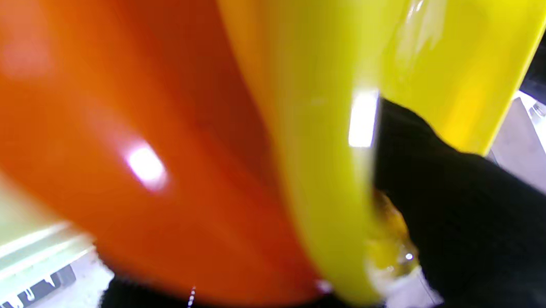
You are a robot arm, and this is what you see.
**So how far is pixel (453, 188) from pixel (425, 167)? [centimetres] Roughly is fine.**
About 1 cm, straight-line.

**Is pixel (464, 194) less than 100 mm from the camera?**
yep

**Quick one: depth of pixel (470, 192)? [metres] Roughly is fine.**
I'd estimate 0.06 m.

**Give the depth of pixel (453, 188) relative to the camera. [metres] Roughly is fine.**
Close to 0.06 m.

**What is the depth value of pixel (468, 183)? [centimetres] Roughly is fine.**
Estimated at 6 cm.

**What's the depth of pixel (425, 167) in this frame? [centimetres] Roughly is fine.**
About 7 cm.

